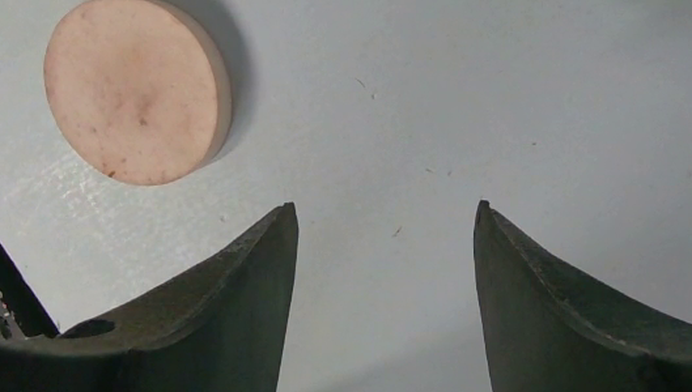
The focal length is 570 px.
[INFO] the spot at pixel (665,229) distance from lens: 0.228 m
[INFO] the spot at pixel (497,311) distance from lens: 0.118 m
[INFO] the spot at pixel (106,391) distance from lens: 0.052 m
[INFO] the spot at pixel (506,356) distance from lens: 0.110 m
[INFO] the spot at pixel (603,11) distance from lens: 0.206 m
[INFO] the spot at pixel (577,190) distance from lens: 0.233 m
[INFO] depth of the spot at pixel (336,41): 0.239 m
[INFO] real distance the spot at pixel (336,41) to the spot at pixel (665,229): 0.160 m
